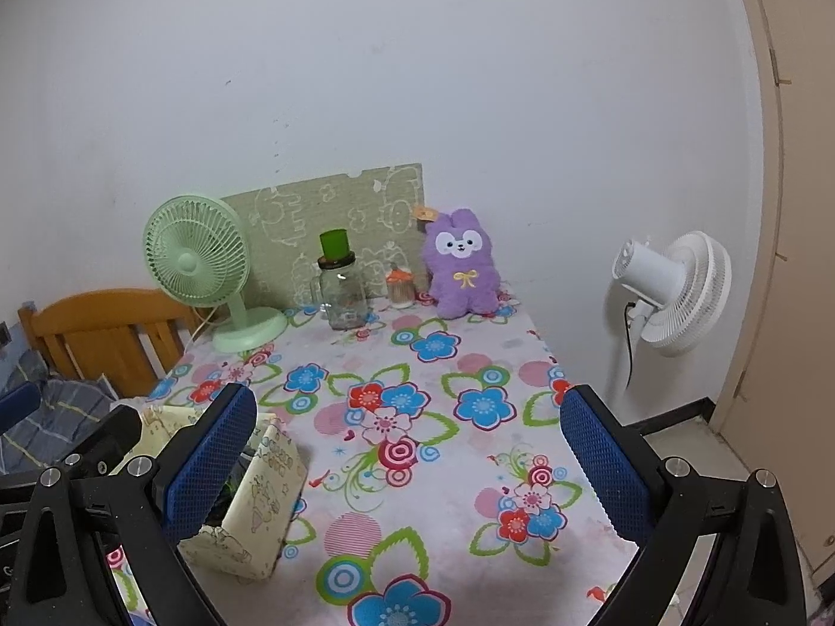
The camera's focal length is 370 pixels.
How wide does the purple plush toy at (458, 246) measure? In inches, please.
Maybe 4.8 in.
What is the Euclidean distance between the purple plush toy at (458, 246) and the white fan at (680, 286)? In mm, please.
Approximately 487 mm.
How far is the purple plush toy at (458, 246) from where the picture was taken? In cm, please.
It's about 69.5 cm away.
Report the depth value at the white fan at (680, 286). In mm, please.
I'd estimate 615 mm.
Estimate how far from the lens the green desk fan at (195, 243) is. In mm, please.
The green desk fan at (195, 243) sits about 544 mm away.
